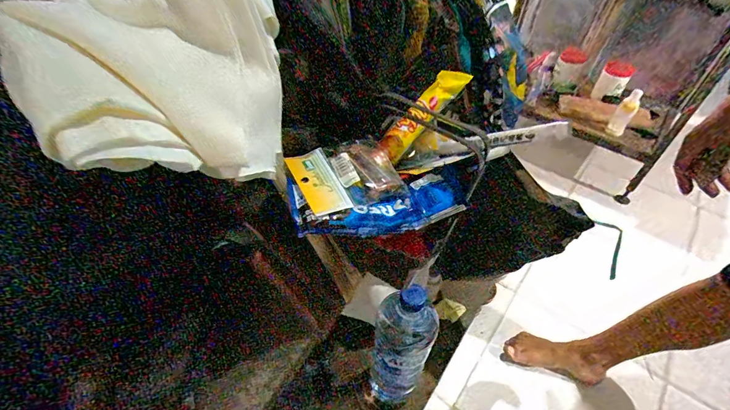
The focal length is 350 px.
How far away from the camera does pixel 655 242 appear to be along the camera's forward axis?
125.2 cm

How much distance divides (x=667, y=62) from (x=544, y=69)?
0.602 meters

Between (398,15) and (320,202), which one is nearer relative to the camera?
(320,202)

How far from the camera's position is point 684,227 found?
122.6 cm

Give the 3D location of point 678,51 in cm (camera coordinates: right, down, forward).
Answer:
(141.3, -69.2, 156.9)

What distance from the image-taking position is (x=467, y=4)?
1.468 feet

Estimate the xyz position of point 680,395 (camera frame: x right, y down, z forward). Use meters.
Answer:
(0.795, 0.480, 0.877)

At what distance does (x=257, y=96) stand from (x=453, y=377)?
90.5 centimetres

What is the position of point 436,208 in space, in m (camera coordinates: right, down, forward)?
(0.055, 0.003, 0.268)

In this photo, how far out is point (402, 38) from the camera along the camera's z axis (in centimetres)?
39.1

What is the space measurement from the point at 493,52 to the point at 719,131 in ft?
1.074

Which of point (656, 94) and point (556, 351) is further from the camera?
point (656, 94)

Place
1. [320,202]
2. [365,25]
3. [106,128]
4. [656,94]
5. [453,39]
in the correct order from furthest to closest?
[656,94]
[453,39]
[365,25]
[320,202]
[106,128]

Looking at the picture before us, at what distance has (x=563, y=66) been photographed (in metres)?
1.533

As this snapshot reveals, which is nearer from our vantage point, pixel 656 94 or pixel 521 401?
pixel 521 401

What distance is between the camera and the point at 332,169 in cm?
26.9

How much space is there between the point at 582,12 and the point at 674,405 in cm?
207.9

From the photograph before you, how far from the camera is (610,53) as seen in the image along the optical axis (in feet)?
5.272

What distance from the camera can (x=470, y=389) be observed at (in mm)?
880

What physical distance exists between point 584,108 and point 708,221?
1.975 ft

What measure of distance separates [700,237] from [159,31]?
1.647 m

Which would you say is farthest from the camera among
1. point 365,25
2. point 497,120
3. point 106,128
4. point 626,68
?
point 626,68

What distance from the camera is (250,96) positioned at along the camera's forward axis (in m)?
0.205
